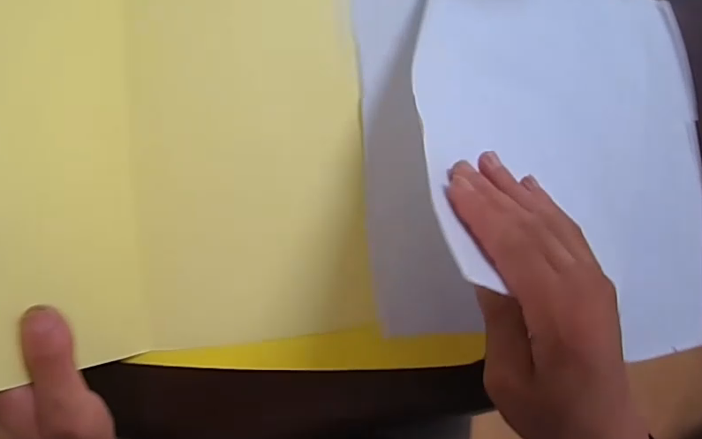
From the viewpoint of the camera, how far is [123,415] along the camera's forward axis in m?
0.41

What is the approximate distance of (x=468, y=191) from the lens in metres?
0.26

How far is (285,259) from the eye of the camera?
324 millimetres

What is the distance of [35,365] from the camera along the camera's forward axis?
20.5cm

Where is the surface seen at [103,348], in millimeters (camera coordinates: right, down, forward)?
(-134, 74, 274)

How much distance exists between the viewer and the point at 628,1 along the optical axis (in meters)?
0.39

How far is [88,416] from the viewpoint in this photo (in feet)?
0.70

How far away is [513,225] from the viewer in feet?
0.81

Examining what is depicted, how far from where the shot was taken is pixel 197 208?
31.0 cm

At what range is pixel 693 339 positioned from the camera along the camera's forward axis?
1.274 ft
